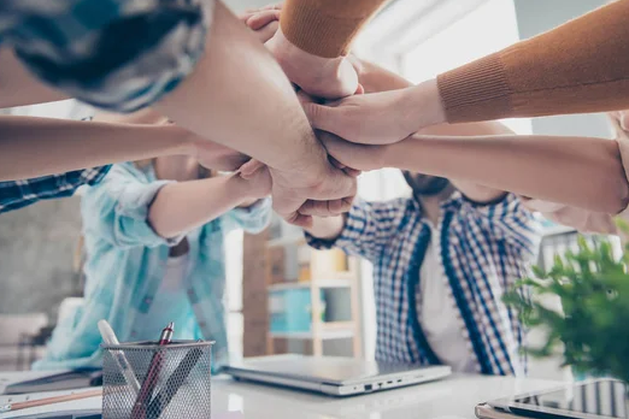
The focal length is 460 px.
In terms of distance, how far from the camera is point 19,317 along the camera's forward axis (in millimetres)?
5335

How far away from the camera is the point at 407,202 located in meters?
1.23

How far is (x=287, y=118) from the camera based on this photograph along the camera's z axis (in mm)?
487

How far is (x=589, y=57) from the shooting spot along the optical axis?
50 centimetres

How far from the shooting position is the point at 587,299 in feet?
0.95

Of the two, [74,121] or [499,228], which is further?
[499,228]

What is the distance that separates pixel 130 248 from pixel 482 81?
0.94 m

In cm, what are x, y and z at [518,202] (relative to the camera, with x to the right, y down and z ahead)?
(44, -1, 97)

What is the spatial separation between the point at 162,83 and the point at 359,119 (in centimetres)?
41

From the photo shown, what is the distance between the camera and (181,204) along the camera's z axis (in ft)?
3.15

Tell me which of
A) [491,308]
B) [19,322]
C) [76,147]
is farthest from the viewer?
[19,322]

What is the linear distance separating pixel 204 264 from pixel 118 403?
0.79 m

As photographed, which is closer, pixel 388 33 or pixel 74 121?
pixel 74 121

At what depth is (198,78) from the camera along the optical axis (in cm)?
34

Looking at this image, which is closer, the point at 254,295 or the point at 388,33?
the point at 388,33

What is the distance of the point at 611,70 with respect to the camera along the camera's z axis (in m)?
0.49

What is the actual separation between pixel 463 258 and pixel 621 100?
62 centimetres

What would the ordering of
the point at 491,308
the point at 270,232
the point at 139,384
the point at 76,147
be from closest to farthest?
the point at 139,384 < the point at 76,147 < the point at 491,308 < the point at 270,232

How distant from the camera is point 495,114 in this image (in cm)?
56

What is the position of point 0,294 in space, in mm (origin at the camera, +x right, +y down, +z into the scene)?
(-3737, 1014, 5524)

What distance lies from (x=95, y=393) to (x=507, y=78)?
723mm

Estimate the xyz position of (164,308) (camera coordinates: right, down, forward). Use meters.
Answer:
(-0.40, 0.27, 1.23)

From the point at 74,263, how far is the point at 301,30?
242 inches
